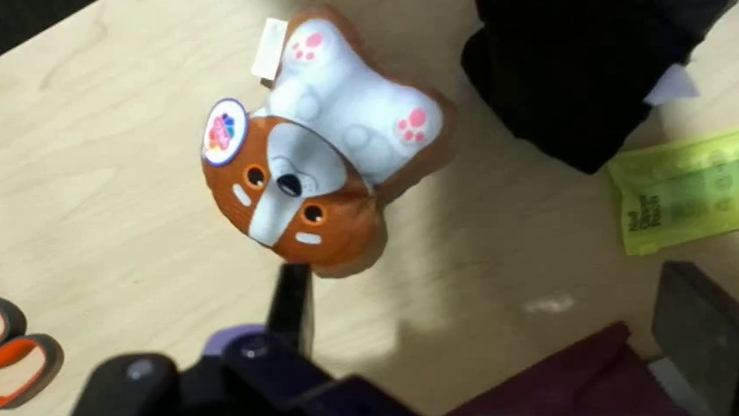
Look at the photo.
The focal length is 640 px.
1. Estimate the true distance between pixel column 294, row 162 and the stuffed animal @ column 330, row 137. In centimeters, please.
around 2.2 centimeters
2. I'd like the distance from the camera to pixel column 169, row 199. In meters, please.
around 0.406 meters
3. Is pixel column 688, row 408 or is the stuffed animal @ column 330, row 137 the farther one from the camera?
pixel column 688, row 408
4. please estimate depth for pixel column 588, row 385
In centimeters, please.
around 38.0 centimeters
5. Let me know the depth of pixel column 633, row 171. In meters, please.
around 0.371 meters
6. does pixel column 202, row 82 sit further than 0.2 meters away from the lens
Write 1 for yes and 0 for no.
1
